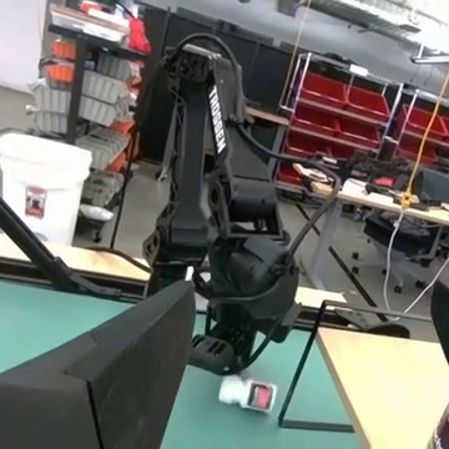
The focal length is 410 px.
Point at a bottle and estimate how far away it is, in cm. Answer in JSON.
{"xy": [251, 393], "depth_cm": 49.3}
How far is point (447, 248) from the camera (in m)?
3.549
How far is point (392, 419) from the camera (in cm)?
33.8
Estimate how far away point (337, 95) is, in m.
4.402
